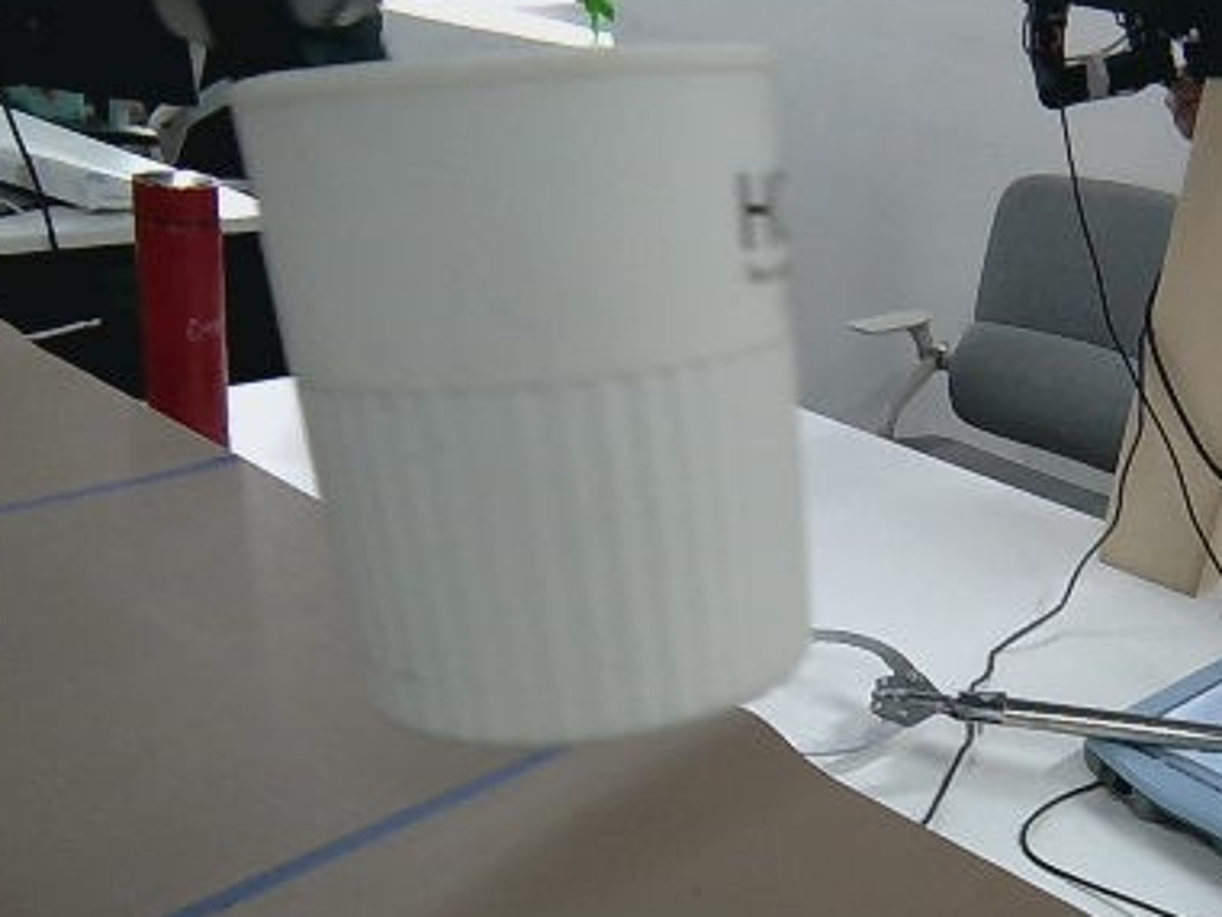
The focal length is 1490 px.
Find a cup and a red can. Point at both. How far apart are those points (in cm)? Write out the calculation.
Cup: at (525, 252), depth: about 21.2 cm
Red can: at (181, 284), depth: about 117.4 cm
Offset in the image plane: about 48.6 cm
Depth offset = 117.4 - 21.2 = 96.2 cm
Total distance = sqrt(offset in the image plane^2 + depth offset^2) = sqrt(48.6^2 + 96.2^2) = 107.8 cm
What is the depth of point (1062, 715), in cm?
94.5
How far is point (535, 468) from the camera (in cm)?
22.4
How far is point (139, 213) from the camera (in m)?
1.158
